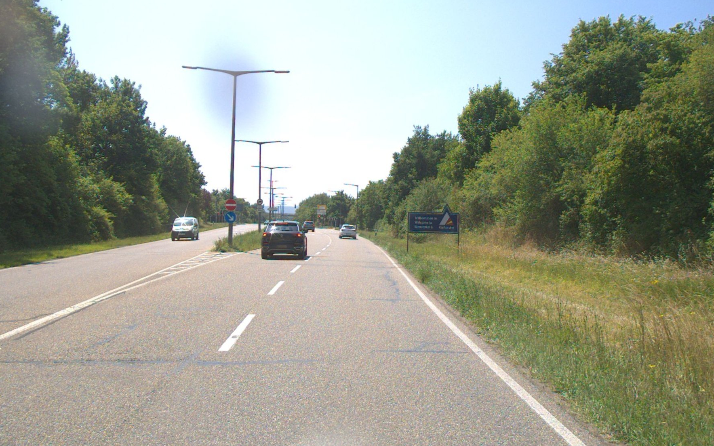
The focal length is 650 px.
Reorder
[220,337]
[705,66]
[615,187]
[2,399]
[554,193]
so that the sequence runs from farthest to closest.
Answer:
[554,193]
[615,187]
[705,66]
[220,337]
[2,399]

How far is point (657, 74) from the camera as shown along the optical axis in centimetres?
3474

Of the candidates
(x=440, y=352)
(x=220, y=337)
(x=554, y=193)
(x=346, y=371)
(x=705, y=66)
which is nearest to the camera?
(x=346, y=371)

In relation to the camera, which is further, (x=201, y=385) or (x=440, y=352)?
(x=440, y=352)

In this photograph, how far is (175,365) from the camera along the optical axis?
22.4 feet

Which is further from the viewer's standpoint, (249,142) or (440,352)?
(249,142)

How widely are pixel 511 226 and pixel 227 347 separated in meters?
32.5

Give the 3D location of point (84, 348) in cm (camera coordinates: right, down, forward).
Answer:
(-332, 145, 792)

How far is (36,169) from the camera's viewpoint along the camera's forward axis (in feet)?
114

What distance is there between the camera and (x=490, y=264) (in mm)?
23965

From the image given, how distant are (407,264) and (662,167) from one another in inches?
424

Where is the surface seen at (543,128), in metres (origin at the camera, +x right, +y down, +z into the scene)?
(9.70, -4.70, 33.94)

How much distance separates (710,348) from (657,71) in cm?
3211

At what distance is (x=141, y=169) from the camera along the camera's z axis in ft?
203

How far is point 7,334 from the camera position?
29.0ft

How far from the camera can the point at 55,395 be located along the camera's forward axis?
18.9 feet

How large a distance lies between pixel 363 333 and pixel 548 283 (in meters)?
10.8

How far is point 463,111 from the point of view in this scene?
54805 mm

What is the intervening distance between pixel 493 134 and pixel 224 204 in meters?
25.8

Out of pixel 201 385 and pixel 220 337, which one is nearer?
pixel 201 385

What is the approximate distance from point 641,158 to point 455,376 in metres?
22.5

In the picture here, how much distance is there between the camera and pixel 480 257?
2539cm

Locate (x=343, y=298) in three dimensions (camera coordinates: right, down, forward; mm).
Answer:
(-268, 1456, 13239)
